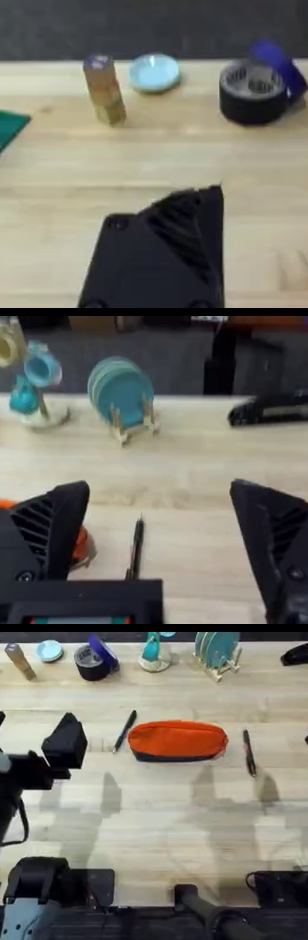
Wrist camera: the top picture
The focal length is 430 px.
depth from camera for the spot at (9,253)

48.0 centimeters

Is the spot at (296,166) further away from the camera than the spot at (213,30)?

no

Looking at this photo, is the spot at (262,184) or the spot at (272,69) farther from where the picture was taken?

the spot at (272,69)

